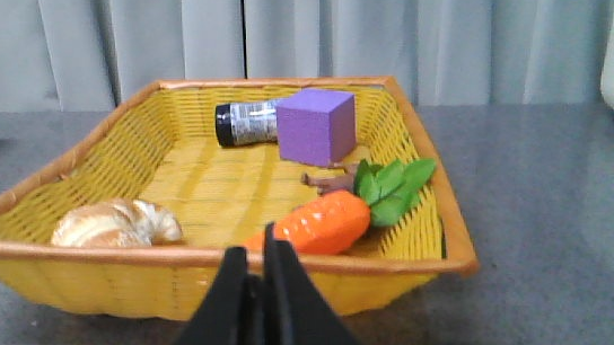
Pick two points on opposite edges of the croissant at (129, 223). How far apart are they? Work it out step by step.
Physical size ≈ 8.4 cm
Edges: (59, 223), (178, 223)
Size in pixels = 178 - 59 = 119 px
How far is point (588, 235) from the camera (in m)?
0.420
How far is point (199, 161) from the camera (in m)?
0.583
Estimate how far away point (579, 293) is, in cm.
35.3
